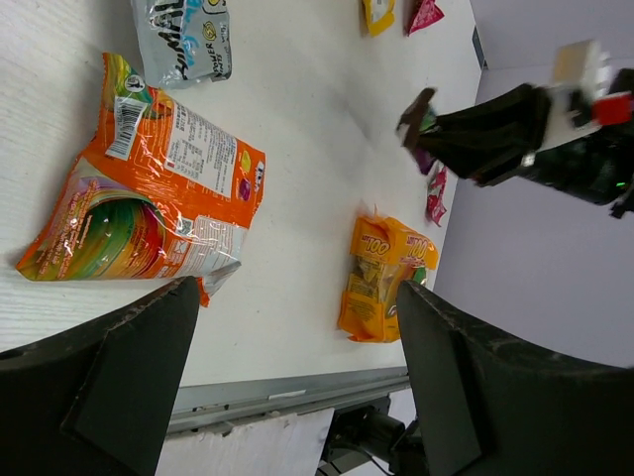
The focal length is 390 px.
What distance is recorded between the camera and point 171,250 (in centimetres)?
24.4

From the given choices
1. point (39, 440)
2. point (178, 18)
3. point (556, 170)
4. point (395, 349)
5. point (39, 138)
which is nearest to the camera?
point (39, 440)

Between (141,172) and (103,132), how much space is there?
0.102 ft

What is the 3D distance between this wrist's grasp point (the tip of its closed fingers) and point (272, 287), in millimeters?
246

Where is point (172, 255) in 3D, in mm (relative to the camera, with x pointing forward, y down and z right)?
(246, 9, -86)

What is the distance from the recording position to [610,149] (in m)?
0.355

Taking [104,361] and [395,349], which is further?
[395,349]

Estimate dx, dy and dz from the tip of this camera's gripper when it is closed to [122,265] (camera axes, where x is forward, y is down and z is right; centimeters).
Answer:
(8.2, -0.3, -10.7)

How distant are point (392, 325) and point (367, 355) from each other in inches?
4.38

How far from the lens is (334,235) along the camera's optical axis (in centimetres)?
47.1

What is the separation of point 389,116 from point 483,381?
0.510m

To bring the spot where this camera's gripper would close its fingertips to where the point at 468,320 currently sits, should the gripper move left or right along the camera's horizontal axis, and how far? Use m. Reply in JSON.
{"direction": "right", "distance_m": 0.045}

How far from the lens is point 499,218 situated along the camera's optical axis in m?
0.827

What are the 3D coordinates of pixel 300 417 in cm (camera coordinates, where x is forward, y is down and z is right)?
(46.6, 21.1, -1.1)

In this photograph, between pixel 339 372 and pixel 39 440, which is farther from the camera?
pixel 339 372

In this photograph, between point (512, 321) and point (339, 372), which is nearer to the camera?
point (339, 372)

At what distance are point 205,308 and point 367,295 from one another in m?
0.227

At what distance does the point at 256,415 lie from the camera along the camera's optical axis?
41.1 cm

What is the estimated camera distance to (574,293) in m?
0.733

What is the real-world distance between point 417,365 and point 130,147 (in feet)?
0.614

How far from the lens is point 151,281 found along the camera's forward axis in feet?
0.909

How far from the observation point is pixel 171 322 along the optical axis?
123 mm

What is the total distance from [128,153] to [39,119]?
0.162 feet

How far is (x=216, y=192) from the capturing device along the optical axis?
0.883 feet

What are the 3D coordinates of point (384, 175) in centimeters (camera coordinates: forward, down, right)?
(55.4, -9.5, 10.7)

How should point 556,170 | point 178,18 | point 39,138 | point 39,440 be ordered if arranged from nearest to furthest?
point 39,440, point 39,138, point 178,18, point 556,170

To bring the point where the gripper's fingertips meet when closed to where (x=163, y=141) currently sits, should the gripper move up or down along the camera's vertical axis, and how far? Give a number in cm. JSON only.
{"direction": "up", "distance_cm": 7.6}
